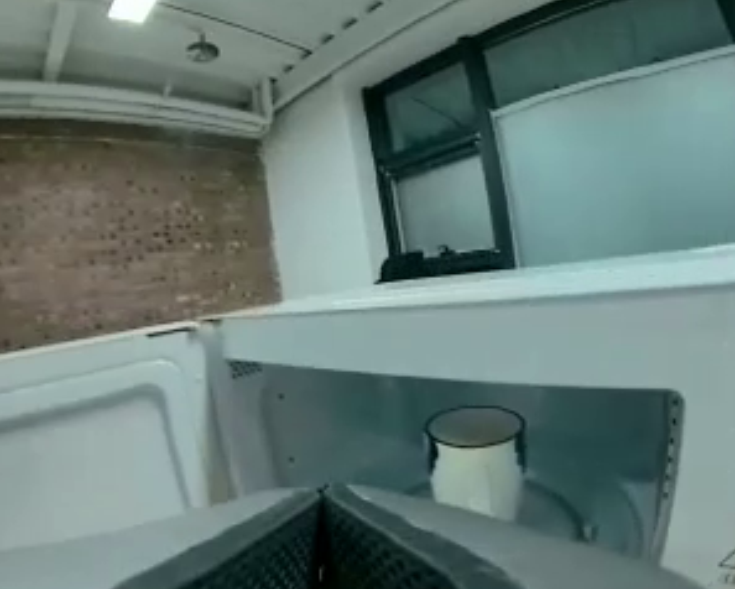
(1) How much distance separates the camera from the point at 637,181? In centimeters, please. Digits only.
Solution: 200.0
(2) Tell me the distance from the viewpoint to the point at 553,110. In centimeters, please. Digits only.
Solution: 223.5
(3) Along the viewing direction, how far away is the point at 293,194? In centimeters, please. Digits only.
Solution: 329.8
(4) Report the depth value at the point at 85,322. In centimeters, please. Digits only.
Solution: 220.9
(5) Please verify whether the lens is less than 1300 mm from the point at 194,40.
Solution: no
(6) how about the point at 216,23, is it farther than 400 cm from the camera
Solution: no
